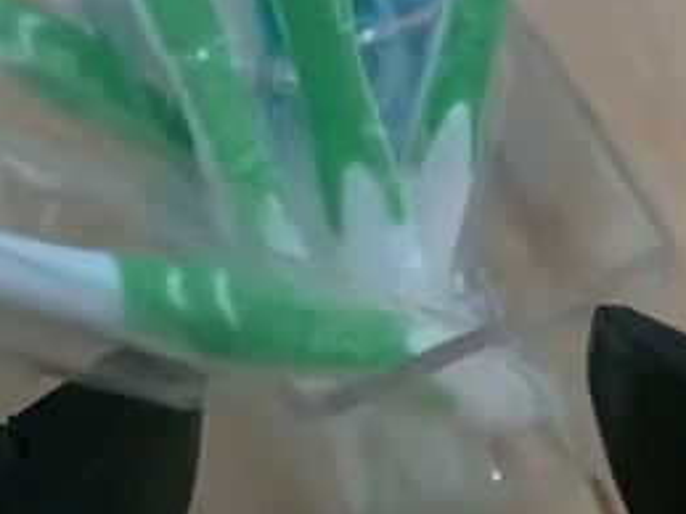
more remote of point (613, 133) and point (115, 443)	Point (613, 133).
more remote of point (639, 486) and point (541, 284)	Point (541, 284).
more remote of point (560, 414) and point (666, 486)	Point (560, 414).
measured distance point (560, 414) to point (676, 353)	0.09 metres.
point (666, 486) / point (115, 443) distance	0.06 metres.
